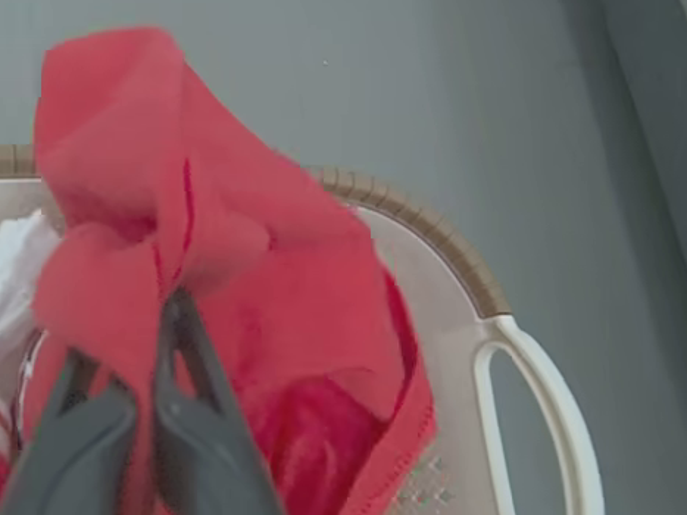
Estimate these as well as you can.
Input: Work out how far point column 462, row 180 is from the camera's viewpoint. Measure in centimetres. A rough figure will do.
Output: 53 centimetres
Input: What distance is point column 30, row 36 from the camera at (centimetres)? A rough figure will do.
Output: 41 centimetres
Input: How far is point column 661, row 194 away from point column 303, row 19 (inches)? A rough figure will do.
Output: 12 inches
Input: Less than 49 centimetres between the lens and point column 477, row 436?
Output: Yes
